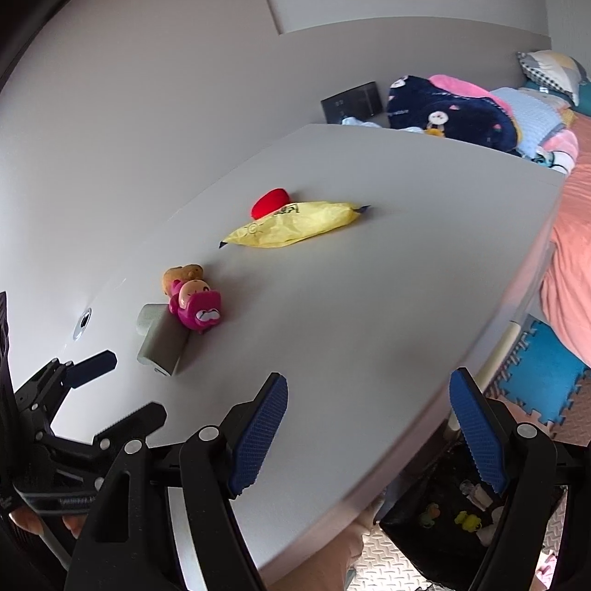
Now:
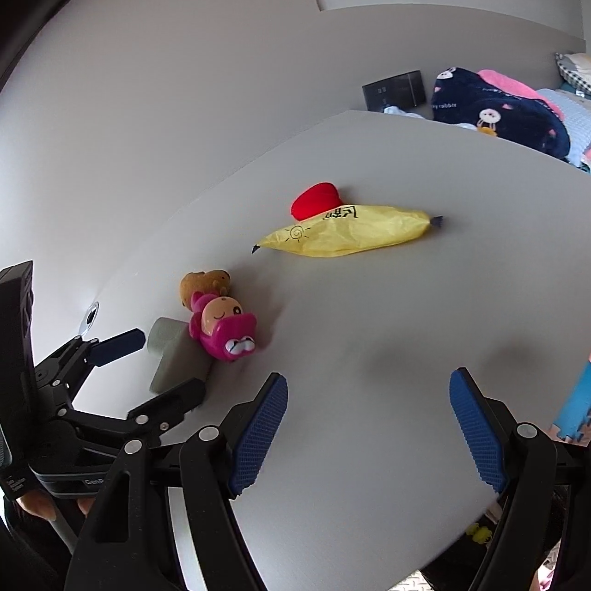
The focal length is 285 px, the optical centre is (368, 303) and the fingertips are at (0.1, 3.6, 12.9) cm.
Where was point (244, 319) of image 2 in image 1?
[211, 294]
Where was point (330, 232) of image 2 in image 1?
[279, 226]
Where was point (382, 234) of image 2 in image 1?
[317, 223]
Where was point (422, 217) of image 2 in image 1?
[344, 206]
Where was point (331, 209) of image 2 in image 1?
[279, 208]
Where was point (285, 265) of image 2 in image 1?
[246, 256]
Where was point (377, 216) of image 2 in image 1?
[313, 210]
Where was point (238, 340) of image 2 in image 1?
[206, 310]
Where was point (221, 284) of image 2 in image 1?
[195, 275]
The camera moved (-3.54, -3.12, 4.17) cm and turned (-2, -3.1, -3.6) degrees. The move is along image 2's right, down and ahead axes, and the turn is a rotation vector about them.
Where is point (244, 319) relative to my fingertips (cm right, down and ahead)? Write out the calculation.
Same point in image 1: (211, 294)
Lens distortion: too large to triangulate
Depth ≈ 16.5 cm
Right of the camera ≈ -7.7 cm
Down from the camera ≈ 1.0 cm
From the fingertips = (right, down, depth) − fingertips = (-7.7, 1.0, 16.5) − (0.1, 3.6, 12.9) = (-7.8, -2.6, 3.6) cm
If I closed now, would that point be between the fingertips? no
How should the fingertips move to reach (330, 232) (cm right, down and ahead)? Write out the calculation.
Same point in image 1: (279, 226)
Lens distortion: too large to triangulate
Depth ≈ 20.2 cm
Right of the camera ≈ -2.7 cm
Down from the camera ≈ -5.2 cm
From the fingertips = (right, down, depth) − fingertips = (-2.7, -5.2, 20.2) − (0.1, 3.6, 12.9) = (-2.8, -8.8, 7.3) cm
If I closed now, would that point be between the fingertips? no
